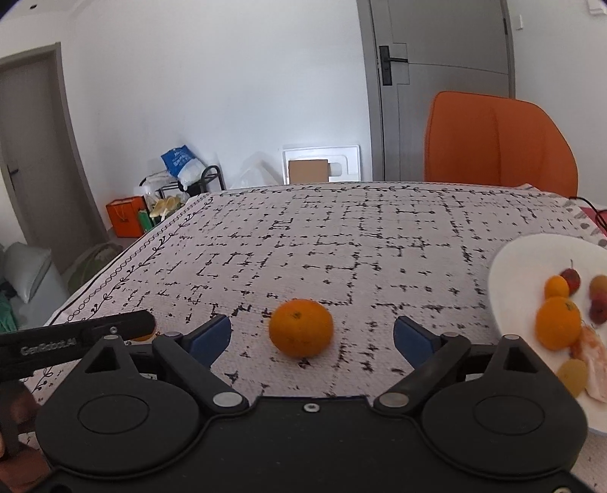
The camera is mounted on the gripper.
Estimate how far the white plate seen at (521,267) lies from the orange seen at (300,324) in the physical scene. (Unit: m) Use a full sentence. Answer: The segment joining the orange seen at (300,324) and the white plate seen at (521,267) has a length of 0.184 meters.
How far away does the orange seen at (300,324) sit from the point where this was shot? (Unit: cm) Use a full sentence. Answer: Relative to the camera, the orange seen at (300,324) sits at a depth of 17.0 centimeters.
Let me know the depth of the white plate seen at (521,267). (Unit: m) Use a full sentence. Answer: The distance from the camera to the white plate seen at (521,267) is 0.187 meters.
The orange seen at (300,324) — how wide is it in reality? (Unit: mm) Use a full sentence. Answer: The orange seen at (300,324) is roughly 41 millimeters across.
